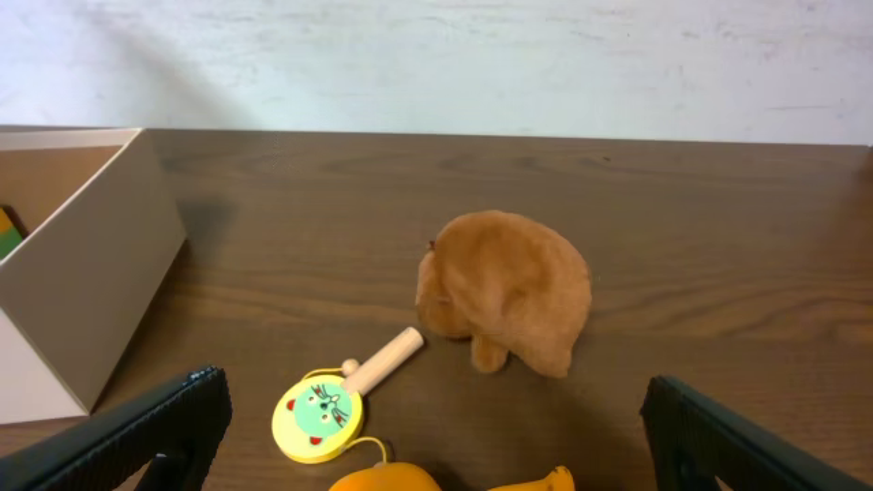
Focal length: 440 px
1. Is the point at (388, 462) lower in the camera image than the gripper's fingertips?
yes
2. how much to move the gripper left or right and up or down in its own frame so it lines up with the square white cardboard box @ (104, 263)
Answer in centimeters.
left: 20.2 cm and down: 5.2 cm
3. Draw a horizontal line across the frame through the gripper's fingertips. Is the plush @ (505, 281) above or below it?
above
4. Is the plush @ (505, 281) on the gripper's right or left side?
right
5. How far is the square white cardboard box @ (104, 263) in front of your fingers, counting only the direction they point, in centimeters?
approximately 16.6 cm
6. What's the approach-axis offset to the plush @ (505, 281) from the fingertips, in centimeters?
approximately 14.3 cm
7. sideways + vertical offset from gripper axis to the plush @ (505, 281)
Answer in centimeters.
right: 3.9 cm and down: 5.0 cm
